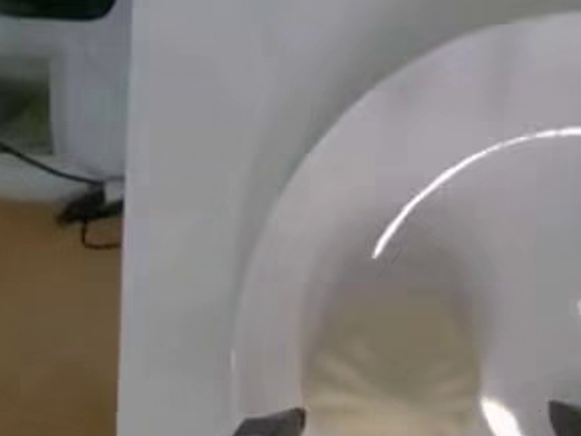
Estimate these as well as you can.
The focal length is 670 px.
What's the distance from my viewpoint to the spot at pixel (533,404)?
roughly 29.2 centimeters
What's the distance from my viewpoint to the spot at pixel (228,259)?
roughly 32.9 centimeters
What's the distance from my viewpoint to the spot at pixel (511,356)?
roughly 29.5 centimeters
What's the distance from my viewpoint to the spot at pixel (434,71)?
roughly 29.6 centimeters
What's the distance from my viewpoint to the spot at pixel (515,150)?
roughly 29.9 centimeters
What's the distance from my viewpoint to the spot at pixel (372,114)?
roughly 30.0 centimeters
